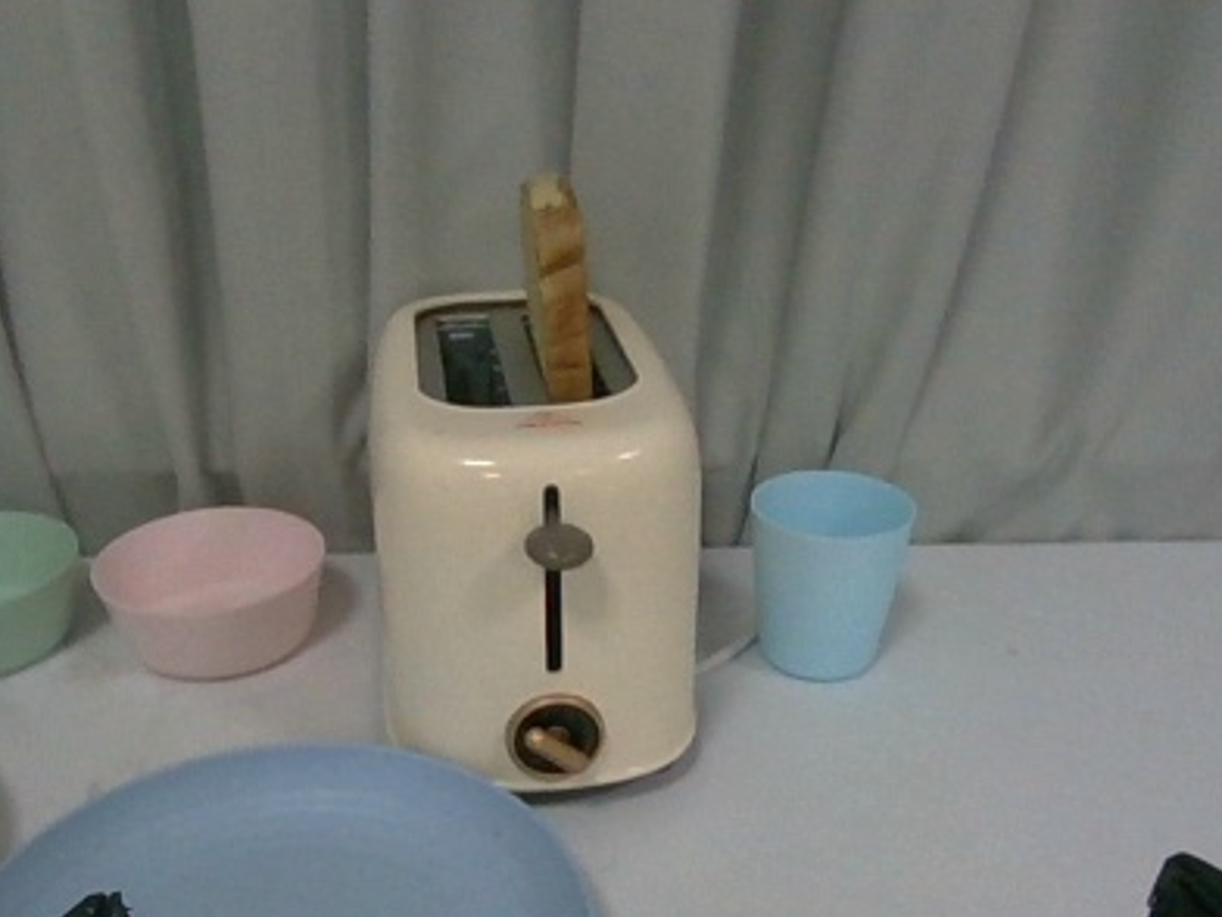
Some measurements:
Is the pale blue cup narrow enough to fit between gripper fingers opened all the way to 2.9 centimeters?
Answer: no
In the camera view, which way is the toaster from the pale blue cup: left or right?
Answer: left
